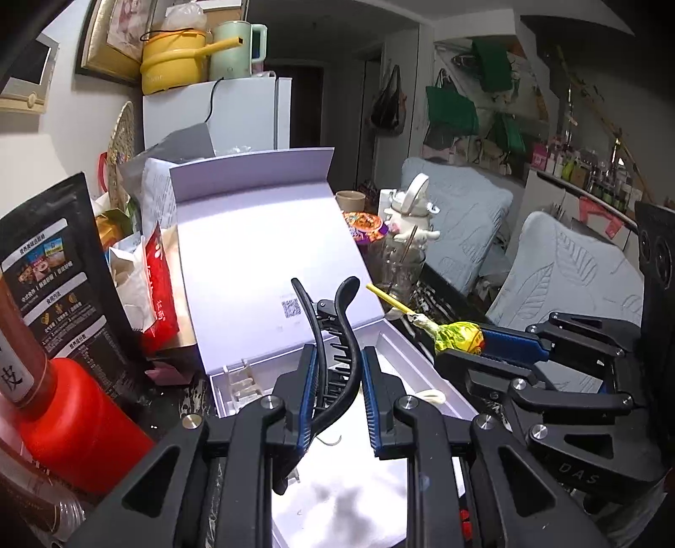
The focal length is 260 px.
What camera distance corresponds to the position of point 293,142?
324.6cm

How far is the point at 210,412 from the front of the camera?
254mm

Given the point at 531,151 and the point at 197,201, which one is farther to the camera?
the point at 531,151

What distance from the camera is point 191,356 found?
0.841 feet

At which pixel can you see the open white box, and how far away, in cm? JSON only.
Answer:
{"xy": [425, 370], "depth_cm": 27.2}

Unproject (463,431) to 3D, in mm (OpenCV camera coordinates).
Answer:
(40, 47, 66)

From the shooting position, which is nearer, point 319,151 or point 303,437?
point 303,437

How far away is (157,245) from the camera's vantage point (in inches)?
10.19

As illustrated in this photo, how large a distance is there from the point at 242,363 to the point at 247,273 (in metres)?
0.10

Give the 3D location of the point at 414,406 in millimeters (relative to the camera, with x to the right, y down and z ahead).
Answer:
(26, 40, 75)

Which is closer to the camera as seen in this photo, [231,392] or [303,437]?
[303,437]

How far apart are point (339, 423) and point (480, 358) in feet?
0.66

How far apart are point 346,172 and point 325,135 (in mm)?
738

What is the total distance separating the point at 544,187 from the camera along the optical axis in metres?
1.12

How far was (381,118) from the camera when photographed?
1799 millimetres

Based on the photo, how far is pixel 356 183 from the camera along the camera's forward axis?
300.7cm

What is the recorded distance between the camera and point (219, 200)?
303mm

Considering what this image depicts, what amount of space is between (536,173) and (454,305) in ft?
4.78
